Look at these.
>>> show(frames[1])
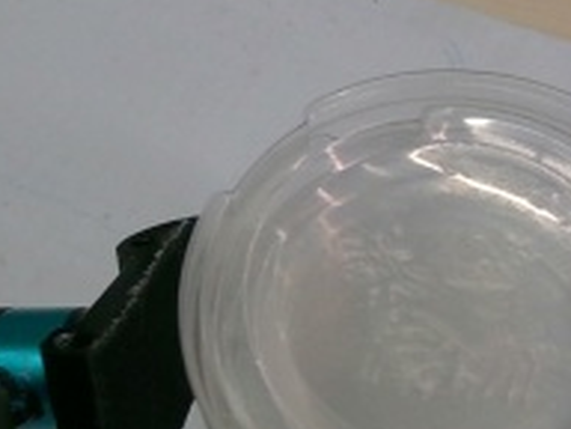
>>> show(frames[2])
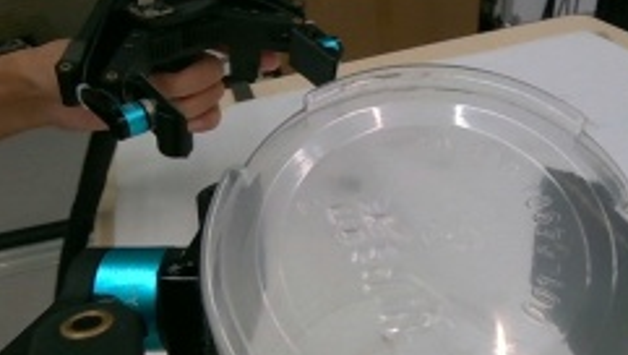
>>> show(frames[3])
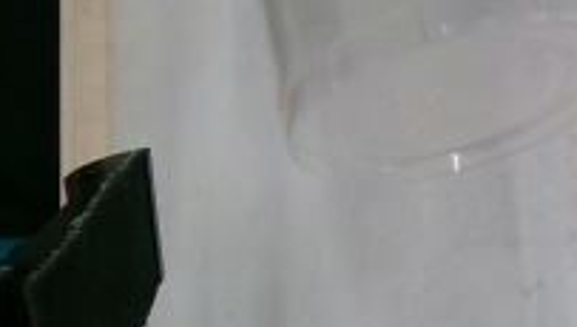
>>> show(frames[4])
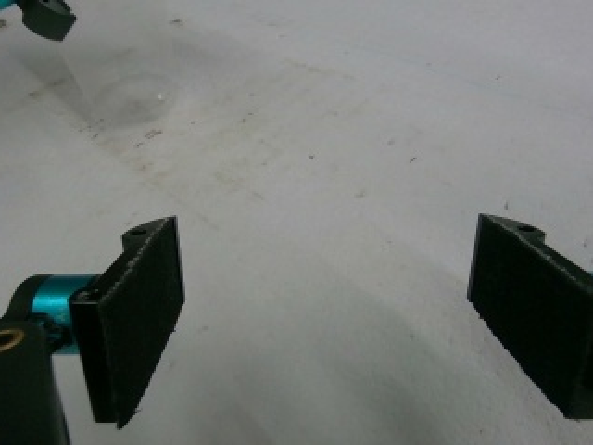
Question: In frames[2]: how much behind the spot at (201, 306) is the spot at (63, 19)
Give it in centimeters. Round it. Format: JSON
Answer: {"result_cm": 179}

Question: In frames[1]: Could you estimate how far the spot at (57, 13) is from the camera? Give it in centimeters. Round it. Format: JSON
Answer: {"result_cm": 39}

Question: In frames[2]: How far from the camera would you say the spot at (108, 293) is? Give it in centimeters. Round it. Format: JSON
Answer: {"result_cm": 9}

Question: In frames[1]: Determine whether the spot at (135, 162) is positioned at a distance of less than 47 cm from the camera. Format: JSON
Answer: {"result": true}

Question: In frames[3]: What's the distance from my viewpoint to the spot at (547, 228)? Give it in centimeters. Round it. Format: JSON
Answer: {"result_cm": 19}

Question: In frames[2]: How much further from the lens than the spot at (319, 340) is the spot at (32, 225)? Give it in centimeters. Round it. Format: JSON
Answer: {"result_cm": 128}

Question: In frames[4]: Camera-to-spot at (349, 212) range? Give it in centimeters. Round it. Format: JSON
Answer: {"result_cm": 16}

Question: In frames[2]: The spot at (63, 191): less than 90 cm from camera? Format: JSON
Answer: {"result": false}

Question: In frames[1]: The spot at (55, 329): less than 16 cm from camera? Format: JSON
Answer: {"result": true}

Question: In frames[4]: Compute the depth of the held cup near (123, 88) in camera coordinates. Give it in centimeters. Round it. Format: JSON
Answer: {"result_cm": 24}

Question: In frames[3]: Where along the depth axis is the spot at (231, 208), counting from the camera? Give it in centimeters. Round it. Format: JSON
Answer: {"result_cm": 18}

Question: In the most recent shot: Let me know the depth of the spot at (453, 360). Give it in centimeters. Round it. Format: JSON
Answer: {"result_cm": 12}

